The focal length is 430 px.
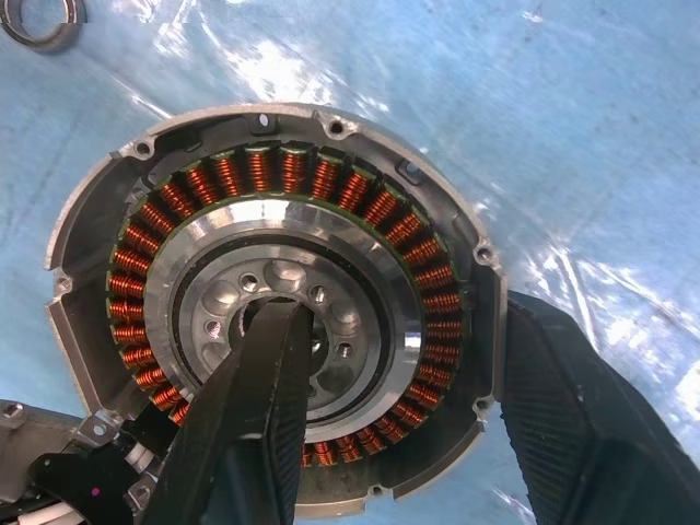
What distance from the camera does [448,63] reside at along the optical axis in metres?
0.105

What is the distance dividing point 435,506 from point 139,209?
12.5 cm

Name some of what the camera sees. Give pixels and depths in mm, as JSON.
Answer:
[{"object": "housing", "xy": [465, 392], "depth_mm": 100}]

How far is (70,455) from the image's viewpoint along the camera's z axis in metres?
0.096

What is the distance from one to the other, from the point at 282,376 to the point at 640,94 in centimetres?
10.7

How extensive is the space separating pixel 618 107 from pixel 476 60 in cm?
3.7

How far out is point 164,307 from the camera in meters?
0.096

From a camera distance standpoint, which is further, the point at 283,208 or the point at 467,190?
the point at 467,190

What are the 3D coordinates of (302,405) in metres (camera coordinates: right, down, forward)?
(-0.010, 0.028, 0.086)

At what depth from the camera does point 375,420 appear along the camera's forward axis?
0.345ft

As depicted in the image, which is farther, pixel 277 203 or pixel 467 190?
pixel 467 190

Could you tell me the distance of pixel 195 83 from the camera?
108 millimetres

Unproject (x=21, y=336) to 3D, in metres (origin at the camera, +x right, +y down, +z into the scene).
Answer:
(-0.102, 0.022, 0.130)

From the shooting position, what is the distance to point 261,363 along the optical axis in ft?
0.242

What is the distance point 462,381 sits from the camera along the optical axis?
0.331 ft

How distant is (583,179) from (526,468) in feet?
0.236

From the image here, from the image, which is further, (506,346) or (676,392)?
(676,392)

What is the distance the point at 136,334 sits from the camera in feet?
0.333
